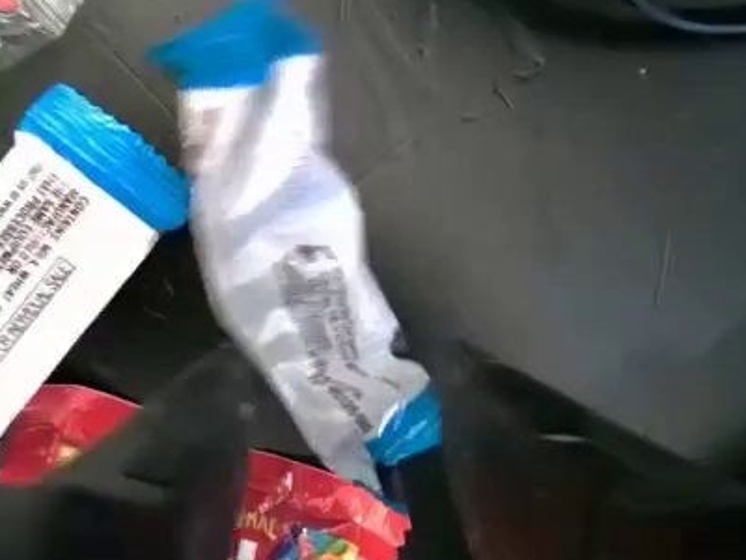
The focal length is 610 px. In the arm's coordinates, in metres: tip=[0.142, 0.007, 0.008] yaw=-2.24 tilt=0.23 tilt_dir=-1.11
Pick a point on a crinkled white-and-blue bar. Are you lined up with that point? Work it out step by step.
Crinkled white-and-blue bar: at (293, 312)
Where the gripper would land: (349, 366)
Offset right in the picture ≈ -0.011 m
Offset up in the picture ≈ 0.011 m
Picture right, in the arm's axes = (cos(yaw), sin(yaw)) = (cos(-2.24), sin(-2.24)) = (-0.620, -0.784)
Picture up, in the arm's axes = (-sin(yaw), cos(yaw)) = (0.784, -0.620)
Move = offset right × picture right + offset up × picture up = -0.011 × (-0.620, -0.784) + 0.011 × (0.784, -0.620) = (0.015, 0.002) m
New position = tip + move = (0.142, 0.007) + (0.015, 0.002) = (0.157, 0.009) m
Length of the move = √(0.015² + 0.002²) = 0.015 m
Lined up (within 0.02 m)? 0.015 < 0.02, so yes
